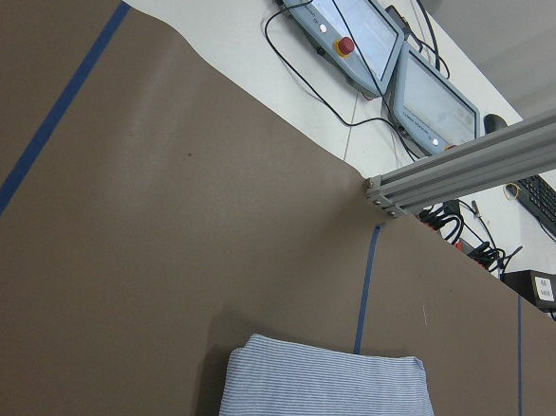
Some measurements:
> How much distance separates the camera from the surface at column 431, row 240?
68.3 centimeters
> How far off is the surface at column 287, row 29 from whoever took this picture?
76.3 centimeters
> What's the depth to the surface at column 369, row 413?
50.8 centimeters
> Looking at this photo, what's the depth of the surface at column 8, row 123?
35.6 centimeters
> Distance of the surface at column 11, row 307 from the lens?
32.6 centimeters
> Depth to the surface at column 420, row 321, please.
61.6 centimeters
